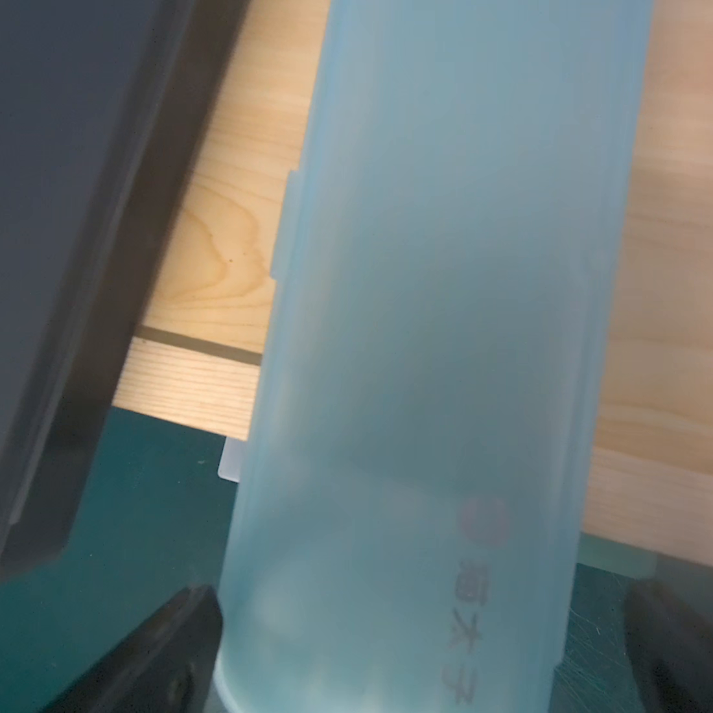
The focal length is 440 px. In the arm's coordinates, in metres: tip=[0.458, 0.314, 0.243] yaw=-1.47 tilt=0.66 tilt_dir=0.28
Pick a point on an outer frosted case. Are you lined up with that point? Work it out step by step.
Outer frosted case: at (403, 541)
Where the gripper would land if it went straight down: (415, 619)
Offset right in the image: about -0.001 m
Offset up in the image: about 0.016 m
Image right, in the arm's axes = (cos(yaw), sin(yaw)) = (cos(-1.47), sin(-1.47)) = (0.101, -0.995)
Image up, in the arm's axes = (-sin(yaw), cos(yaw)) = (0.995, 0.101)
Move = offset right * image right + offset up * image up = -0.001 * (0.101, -0.995) + 0.016 * (0.995, 0.101) = (0.016, 0.003) m
Goal = tip + move = (0.458, 0.314) + (0.016, 0.003) = (0.474, 0.317) m
Length of the move = sqrt(0.016^2 + 0.003^2) = 0.016 m
Lined up (within 0.02 m)? 0.016 < 0.02, so yes
